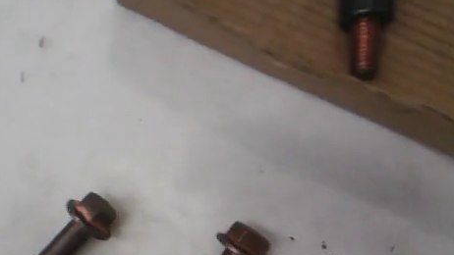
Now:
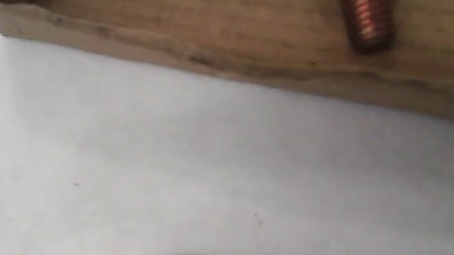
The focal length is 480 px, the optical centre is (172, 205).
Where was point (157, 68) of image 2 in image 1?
[218, 54]
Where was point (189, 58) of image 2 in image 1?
[259, 49]
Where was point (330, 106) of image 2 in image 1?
[327, 108]
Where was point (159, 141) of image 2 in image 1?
[207, 104]
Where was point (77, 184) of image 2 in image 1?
[141, 119]
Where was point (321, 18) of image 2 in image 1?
[335, 49]
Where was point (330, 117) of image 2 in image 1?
[325, 114]
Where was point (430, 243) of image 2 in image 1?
[368, 209]
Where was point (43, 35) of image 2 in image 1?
[147, 10]
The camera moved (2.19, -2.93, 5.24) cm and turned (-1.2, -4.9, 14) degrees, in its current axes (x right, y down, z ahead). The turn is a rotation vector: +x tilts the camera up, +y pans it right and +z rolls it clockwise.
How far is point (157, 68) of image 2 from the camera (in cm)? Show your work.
Match in image 1: (218, 54)
Lens distortion: small
With the camera's turn undone = (218, 54) rotated by (1.2, 4.9, -14) degrees = (220, 30)
Parallax in x = 220 - 157 = 63 px
Pixels from centre = 220 - 172 = 48 px
Depth = (focal length * move right - pixels from centre * move ahead) / parallax = (480 * 2.19 - 48 * 5.24) / 63 = (1051.2 - 251.52) / 63 = 799.68 / 63 = 12.7 cm
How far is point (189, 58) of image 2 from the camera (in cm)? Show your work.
Match in image 1: (259, 49)
Lens distortion: small
With the camera's turn undone = (259, 49) rotated by (1.2, 4.9, -14) degrees = (260, 13)
Parallax in x = 260 - 189 = 71 px
Pixels from centre = 260 - 172 = 88 px
Depth = (focal length * move right - pixels from centre * move ahead) / parallax = (480 * 2.19 - 88 * 5.24) / 71 = (1051.2 - 461.12) / 71 = 590.08 / 71 = 8.3 cm
